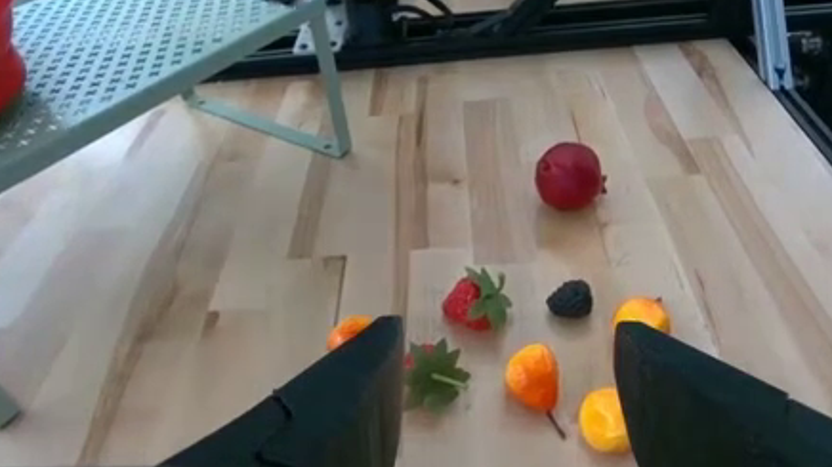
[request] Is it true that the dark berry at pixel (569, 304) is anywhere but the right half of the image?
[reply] No.
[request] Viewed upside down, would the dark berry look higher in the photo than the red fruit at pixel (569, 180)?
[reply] Yes.
